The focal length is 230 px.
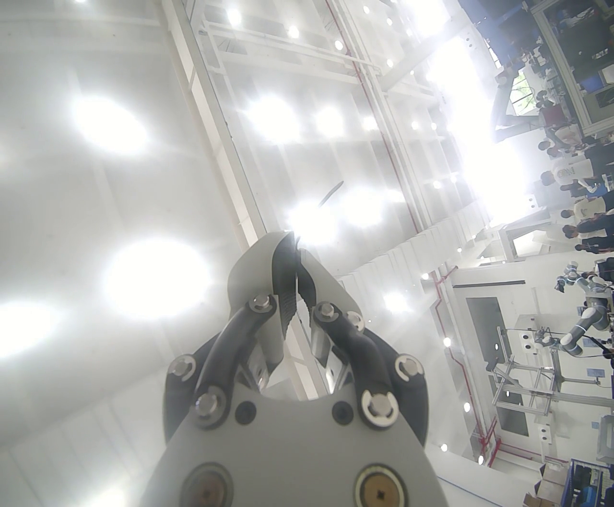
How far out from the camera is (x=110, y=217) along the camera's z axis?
4.23 metres

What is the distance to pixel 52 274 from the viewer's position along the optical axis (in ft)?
12.31

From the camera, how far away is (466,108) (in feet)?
20.63

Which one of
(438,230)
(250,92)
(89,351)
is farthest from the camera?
(438,230)

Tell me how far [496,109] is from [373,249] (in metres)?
4.25

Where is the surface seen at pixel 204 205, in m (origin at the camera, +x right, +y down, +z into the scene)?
(-2.105, -1.074, 5.108)

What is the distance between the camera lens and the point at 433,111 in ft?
23.69

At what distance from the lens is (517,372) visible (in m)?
3.32

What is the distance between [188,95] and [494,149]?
7.60 metres

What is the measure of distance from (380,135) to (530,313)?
20.018ft

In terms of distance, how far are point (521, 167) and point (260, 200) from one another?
622.1 cm

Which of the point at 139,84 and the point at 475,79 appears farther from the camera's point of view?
the point at 475,79

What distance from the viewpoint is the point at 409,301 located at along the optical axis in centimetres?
678.1

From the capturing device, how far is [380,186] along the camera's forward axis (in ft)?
21.76

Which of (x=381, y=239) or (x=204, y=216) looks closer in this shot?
(x=204, y=216)

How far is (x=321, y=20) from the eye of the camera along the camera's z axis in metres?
6.32

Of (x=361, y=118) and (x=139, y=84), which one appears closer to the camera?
(x=139, y=84)

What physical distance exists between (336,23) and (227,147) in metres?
5.65

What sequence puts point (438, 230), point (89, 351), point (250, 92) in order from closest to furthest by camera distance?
1. point (89, 351)
2. point (250, 92)
3. point (438, 230)

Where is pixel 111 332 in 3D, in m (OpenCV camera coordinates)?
(-3.536, 1.508, 4.174)

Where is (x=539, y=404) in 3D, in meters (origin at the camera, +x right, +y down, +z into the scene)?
(3.370, 2.115, 2.843)

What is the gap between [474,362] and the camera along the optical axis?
609.2cm

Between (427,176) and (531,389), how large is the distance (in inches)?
242.01
